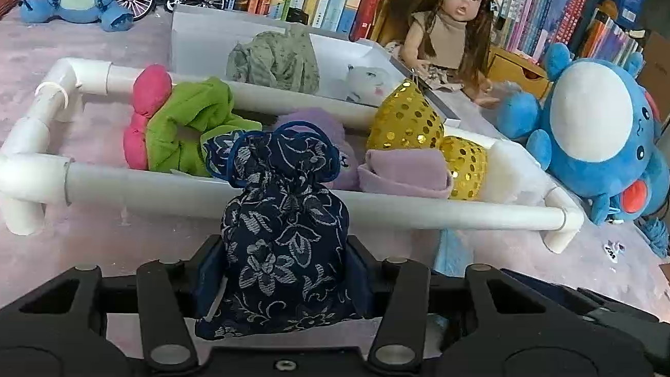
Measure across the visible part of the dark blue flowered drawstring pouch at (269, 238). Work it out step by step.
Actual span ≈ 7.9 cm
Endpoints: (255, 131), (282, 332)
Span in pixels = √((282 - 255)² + (332 - 131)²) = 203 px
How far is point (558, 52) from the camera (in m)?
0.441
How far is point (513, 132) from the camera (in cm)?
47.9
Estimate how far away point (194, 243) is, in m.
0.204
